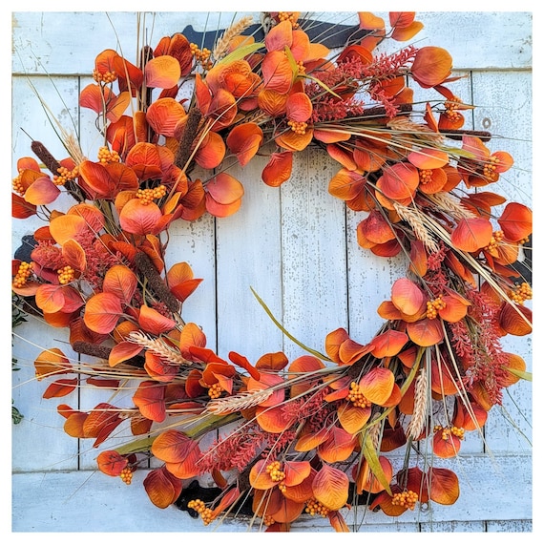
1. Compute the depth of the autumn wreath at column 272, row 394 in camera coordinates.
About 104.3 cm
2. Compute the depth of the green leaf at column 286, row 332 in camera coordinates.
About 106.5 cm
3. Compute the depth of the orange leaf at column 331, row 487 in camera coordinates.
About 102.2 cm
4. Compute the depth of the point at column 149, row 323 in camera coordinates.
About 103.6 cm
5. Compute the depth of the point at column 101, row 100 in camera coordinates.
About 109.4 cm
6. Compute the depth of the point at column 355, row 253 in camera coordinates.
About 115.2 cm
